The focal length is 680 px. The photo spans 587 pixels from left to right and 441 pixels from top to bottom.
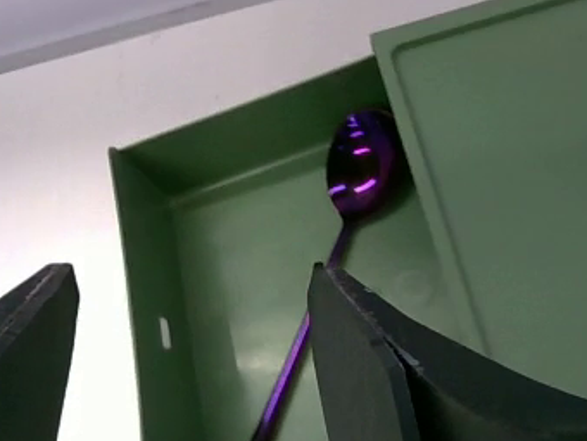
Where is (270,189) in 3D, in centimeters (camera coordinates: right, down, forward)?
(-1.3, -1.7, 37.1)

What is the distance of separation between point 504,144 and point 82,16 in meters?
0.502

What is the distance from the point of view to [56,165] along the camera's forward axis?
1.918 feet

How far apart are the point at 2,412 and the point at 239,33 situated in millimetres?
547

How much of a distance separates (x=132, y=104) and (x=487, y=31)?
37.6 centimetres

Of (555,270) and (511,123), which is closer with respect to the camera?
(555,270)

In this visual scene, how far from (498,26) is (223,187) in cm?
16.2

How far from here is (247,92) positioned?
575 mm

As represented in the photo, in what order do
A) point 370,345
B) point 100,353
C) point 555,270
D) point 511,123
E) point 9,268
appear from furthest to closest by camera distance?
point 9,268, point 100,353, point 511,123, point 555,270, point 370,345

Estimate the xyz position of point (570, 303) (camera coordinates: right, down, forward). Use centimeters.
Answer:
(9.2, 2.8, 24.7)

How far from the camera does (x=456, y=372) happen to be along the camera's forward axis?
0.293 feet

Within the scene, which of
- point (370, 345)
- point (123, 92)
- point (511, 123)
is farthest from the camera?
point (123, 92)

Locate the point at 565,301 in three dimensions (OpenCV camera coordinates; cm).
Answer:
(9.1, 2.7, 24.7)

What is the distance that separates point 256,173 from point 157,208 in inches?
2.26

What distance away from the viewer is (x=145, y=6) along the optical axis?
25.39 inches

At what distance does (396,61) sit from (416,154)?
0.048 metres

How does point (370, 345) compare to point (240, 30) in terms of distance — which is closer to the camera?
point (370, 345)

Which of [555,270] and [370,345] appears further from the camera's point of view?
[555,270]

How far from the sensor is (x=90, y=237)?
54.6 centimetres

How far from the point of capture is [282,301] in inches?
13.74

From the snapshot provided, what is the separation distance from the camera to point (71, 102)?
61.2cm

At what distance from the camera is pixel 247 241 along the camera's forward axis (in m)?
0.367

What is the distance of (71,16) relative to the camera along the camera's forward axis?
2.108ft
